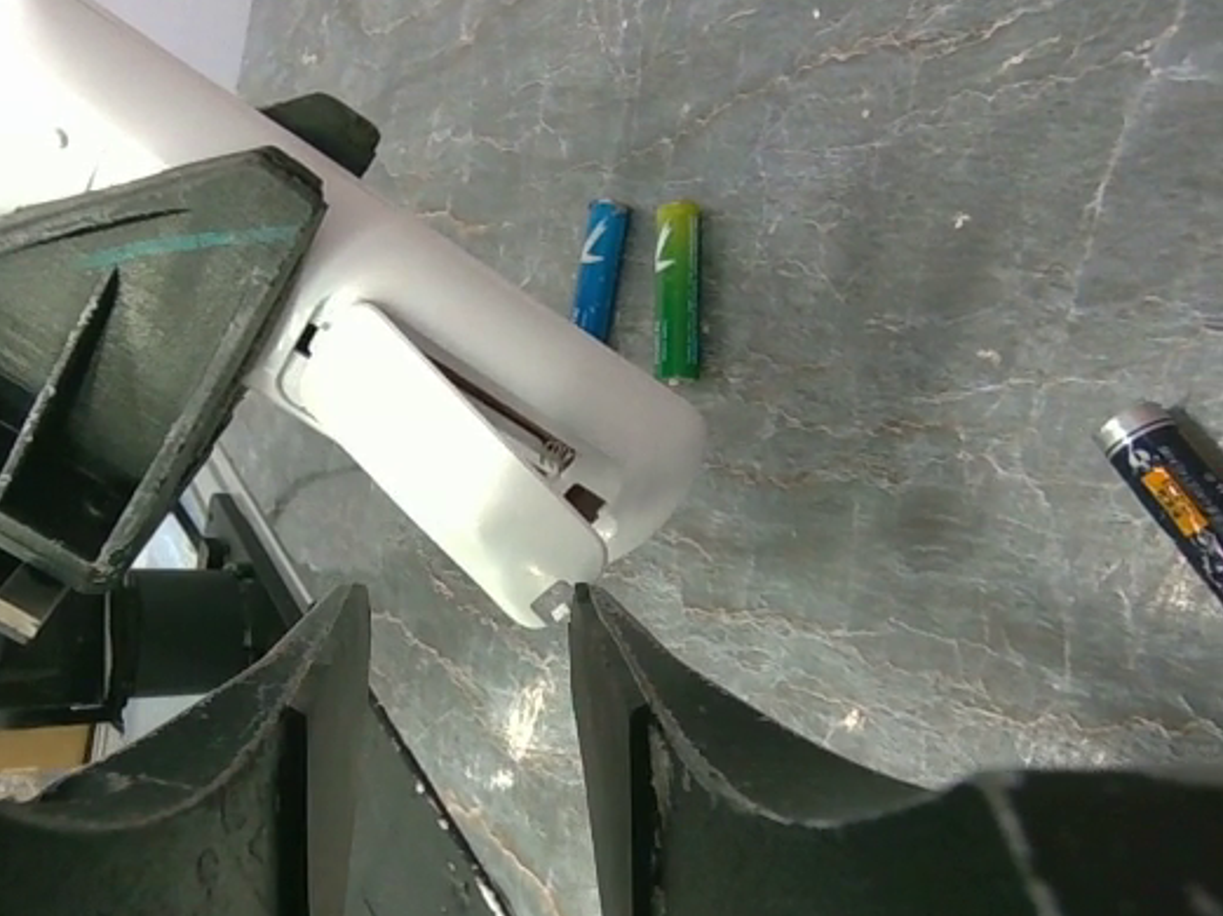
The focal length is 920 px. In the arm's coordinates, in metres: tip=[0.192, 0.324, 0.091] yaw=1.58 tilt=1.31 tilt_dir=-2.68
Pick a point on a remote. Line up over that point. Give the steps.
Remote: at (320, 315)
Where the gripper would land: (543, 606)
Offset right in the picture: about -0.007 m
Offset up in the picture: about 0.047 m
Picture right, in the arm's axes = (cos(yaw), sin(yaw)) = (cos(1.58), sin(1.58)) = (-0.009, 1.000)
Picture up, in the arm's axes = (-sin(yaw), cos(yaw)) = (-1.000, -0.009)
Move = offset right * picture right + offset up * picture up = -0.007 * (-0.009, 1.000) + 0.047 * (-1.000, -0.009) = (-0.047, -0.007) m
Goal = tip + move = (0.192, 0.324) + (-0.047, -0.007) = (0.145, 0.317) m
Length of the move = sqrt((-0.047)^2 + (-0.007)^2) = 0.048 m
Lined up to begin with (within 0.02 m)? 0.048 >= 0.02, so no
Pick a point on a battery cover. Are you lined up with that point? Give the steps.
Battery cover: at (437, 456)
Where the gripper would land: (543, 606)
Offset right in the picture: about -0.003 m
Offset up in the picture: about 0.025 m
Picture right, in the arm's axes = (cos(yaw), sin(yaw)) = (cos(1.58), sin(1.58)) = (-0.009, 1.000)
Picture up, in the arm's axes = (-sin(yaw), cos(yaw)) = (-1.000, -0.009)
Move = offset right * picture right + offset up * picture up = -0.003 * (-0.009, 1.000) + 0.025 * (-1.000, -0.009) = (-0.025, -0.003) m
Goal = tip + move = (0.192, 0.324) + (-0.025, -0.003) = (0.167, 0.321) m
Length of the move = sqrt((-0.025)^2 + (-0.003)^2) = 0.025 m
Lined up (within 0.02 m)? 0.025 >= 0.02, so no
